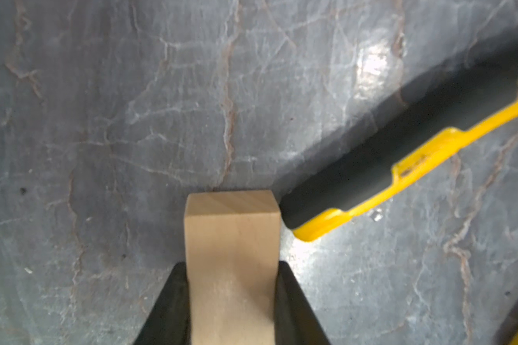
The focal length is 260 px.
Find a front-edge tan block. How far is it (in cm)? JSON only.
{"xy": [231, 221], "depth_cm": 7.9}
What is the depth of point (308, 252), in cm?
10.1
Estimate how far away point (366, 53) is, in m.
0.081
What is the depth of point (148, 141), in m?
0.091
